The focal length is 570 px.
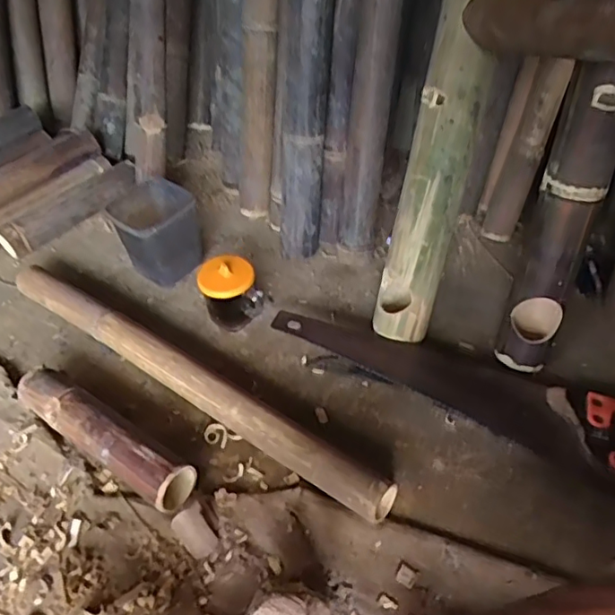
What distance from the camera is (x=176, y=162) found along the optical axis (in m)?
1.137

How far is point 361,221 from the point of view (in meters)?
0.842

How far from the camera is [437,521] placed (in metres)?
0.613

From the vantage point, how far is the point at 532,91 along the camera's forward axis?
817 millimetres

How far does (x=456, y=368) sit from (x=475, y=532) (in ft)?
0.652

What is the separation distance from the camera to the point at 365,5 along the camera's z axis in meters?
0.731

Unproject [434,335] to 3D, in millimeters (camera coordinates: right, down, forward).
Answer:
(174, 39, 786)

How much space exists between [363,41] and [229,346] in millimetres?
448

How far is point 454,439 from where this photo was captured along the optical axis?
684 millimetres

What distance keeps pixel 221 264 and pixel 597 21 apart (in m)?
0.502

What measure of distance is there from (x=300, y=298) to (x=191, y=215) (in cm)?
20.6

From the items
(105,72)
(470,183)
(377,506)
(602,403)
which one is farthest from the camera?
(105,72)

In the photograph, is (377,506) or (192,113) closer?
(377,506)

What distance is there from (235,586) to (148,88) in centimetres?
74.6

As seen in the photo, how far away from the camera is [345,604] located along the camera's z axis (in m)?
0.558

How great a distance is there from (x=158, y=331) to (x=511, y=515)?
53.1cm

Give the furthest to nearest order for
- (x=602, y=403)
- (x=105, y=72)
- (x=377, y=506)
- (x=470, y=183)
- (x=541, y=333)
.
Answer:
(x=105, y=72) > (x=470, y=183) > (x=541, y=333) > (x=602, y=403) > (x=377, y=506)

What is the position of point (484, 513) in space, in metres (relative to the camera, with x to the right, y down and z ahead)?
(0.191, 0.222, 0.616)

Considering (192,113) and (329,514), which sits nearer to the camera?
(329,514)

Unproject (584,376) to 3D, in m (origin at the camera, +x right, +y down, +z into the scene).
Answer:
(0.351, 0.088, 0.725)

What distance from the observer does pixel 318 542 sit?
60.6 centimetres

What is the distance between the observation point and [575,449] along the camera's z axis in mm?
620
